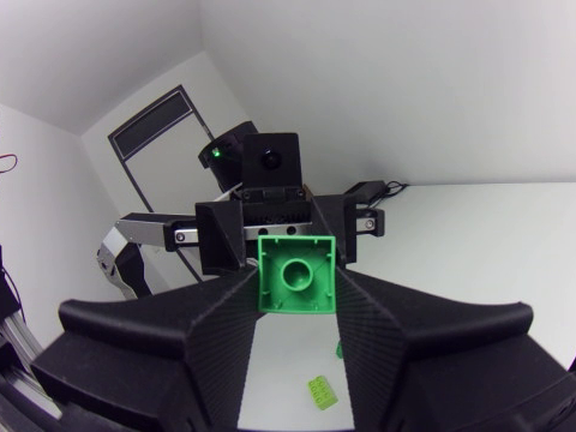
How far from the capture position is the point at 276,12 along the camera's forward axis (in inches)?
39.65

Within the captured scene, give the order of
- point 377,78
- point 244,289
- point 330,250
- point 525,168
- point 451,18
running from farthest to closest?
point 377,78, point 525,168, point 451,18, point 330,250, point 244,289

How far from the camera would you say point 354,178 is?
4.889 feet

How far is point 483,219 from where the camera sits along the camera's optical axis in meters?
0.53

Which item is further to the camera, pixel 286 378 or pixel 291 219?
pixel 286 378

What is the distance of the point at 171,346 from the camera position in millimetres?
41

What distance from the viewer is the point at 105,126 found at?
257.1cm

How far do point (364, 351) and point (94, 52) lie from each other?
258.5 cm

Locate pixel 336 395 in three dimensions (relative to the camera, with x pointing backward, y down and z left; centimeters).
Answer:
(-37.9, 30.0, -7.6)

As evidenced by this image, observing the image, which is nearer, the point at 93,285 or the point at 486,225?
the point at 486,225

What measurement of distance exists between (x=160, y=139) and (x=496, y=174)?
3044mm

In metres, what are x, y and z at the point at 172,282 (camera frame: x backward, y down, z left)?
(-2.804, 0.752, 1.295)

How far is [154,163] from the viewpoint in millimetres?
2744

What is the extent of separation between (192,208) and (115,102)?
1551mm

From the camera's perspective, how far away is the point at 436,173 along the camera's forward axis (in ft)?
2.76

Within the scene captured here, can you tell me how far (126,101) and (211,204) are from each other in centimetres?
335.2

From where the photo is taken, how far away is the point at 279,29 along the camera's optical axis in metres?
1.10

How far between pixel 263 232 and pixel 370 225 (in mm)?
79

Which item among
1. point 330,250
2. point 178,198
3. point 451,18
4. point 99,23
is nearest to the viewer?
point 330,250

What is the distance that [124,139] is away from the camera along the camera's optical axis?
104.65 inches

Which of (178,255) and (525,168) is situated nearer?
(525,168)

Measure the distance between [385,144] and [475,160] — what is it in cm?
42.8

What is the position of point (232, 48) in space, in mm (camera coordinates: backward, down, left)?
(-1836, -1313, 457)
